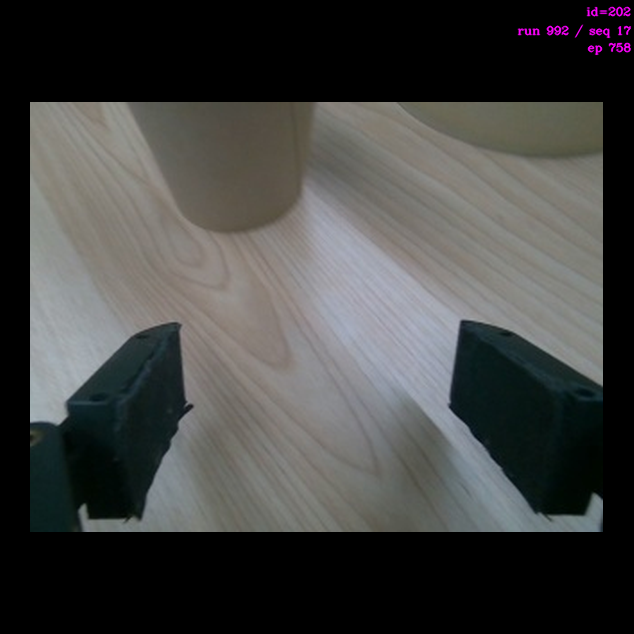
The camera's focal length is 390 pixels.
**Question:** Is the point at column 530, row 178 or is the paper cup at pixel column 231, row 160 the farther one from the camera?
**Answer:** point at column 530, row 178

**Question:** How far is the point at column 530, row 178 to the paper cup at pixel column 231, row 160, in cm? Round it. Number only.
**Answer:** 13

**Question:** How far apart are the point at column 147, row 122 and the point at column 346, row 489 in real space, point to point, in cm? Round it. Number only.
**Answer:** 12

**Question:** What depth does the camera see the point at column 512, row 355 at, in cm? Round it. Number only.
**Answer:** 8

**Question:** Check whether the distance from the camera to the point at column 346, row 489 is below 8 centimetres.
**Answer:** No

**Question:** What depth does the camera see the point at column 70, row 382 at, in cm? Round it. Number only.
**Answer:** 11

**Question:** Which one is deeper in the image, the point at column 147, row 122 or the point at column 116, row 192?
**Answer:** point at column 116, row 192

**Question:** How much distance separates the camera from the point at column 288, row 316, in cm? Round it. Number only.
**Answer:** 13

